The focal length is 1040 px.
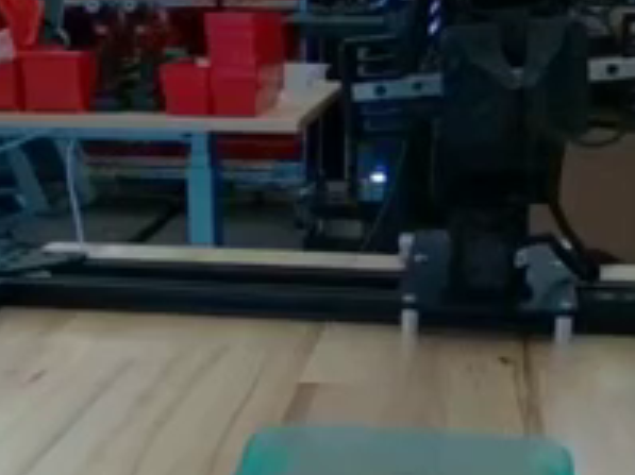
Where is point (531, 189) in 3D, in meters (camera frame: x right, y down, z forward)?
(0.149, -0.032, 0.726)

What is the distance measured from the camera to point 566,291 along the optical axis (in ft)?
2.404

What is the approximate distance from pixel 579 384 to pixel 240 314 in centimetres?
25.6

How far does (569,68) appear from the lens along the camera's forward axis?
550 millimetres

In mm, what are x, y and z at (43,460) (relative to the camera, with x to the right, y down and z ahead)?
(-144, 117, 537)

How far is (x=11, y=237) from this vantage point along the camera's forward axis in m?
3.657

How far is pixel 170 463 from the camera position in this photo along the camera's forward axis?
1.745 feet

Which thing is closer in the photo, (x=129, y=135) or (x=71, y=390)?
(x=71, y=390)

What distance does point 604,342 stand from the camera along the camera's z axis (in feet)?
2.330

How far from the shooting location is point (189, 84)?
7.505 feet

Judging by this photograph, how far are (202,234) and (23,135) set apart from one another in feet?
1.902

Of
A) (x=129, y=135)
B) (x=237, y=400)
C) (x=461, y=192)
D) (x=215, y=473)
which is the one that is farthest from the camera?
(x=129, y=135)

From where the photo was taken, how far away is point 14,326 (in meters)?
0.742

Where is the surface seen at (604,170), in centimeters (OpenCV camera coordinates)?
(65.8, -15.0, 237.9)

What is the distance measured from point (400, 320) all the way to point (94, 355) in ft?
0.714

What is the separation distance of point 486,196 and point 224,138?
1.794 meters

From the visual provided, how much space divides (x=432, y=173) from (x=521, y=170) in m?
0.061

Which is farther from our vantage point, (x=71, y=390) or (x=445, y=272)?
(x=445, y=272)

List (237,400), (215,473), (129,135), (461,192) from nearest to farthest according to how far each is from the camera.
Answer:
(215,473), (237,400), (461,192), (129,135)

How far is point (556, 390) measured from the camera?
24.68 inches

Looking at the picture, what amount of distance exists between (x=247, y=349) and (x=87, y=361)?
0.105 m

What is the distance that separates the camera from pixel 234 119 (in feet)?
7.284

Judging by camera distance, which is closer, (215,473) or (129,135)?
(215,473)
